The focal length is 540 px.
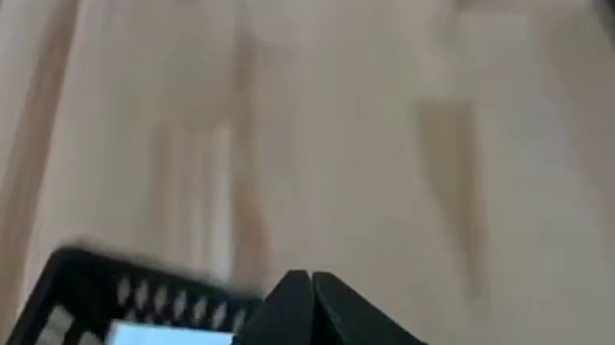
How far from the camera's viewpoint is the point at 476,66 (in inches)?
12.25

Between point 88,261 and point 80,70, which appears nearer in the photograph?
point 88,261

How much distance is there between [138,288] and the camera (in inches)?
6.84

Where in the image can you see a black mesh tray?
[48,342]

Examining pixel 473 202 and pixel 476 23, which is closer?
pixel 473 202

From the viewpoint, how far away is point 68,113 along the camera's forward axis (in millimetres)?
265

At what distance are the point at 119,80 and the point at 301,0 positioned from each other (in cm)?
11.8

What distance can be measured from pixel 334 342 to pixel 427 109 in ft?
0.741

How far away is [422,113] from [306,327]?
0.225 m

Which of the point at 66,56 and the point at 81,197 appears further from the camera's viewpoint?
the point at 66,56

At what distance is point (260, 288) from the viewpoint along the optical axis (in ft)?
0.741

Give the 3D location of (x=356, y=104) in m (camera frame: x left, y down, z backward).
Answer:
(-0.025, -0.035, -0.287)

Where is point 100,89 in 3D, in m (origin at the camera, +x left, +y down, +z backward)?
(0.108, -0.043, -0.275)

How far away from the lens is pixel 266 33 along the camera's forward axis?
30.9 centimetres

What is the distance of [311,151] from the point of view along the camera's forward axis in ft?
0.880

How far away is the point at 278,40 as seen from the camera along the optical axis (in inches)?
12.06

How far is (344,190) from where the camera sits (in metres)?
0.257

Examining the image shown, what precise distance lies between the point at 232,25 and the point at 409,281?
0.571 ft
